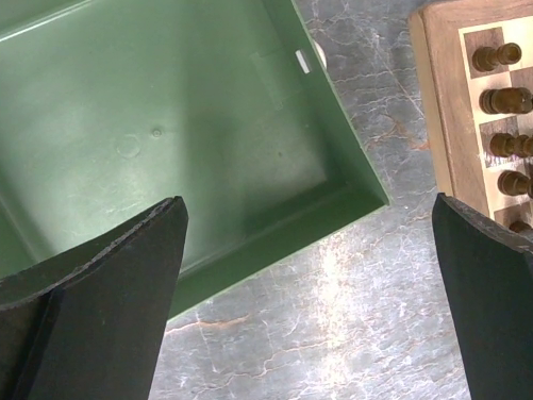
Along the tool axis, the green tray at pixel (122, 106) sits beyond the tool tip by 11.6 centimeters.
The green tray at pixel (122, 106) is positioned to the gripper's left.
